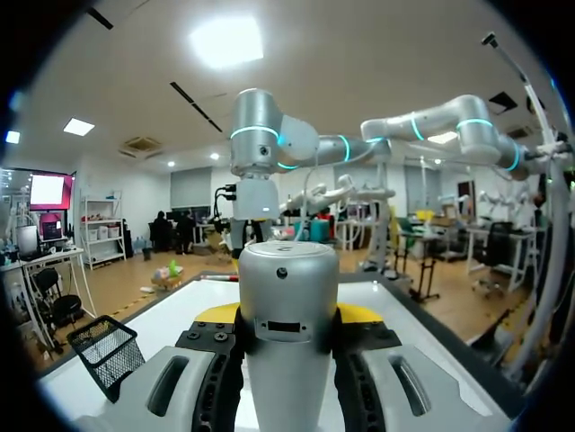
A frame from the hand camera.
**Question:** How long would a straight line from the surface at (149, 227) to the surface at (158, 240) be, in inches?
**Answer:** 19.3 inches

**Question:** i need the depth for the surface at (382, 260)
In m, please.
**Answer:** 2.014 metres

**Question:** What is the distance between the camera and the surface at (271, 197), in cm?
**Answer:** 35.1 centimetres

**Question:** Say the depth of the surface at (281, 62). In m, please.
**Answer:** 1.545 metres

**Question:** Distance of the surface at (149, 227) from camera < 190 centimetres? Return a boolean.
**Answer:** false

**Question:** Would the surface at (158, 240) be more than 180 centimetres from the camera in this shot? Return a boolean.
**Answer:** true

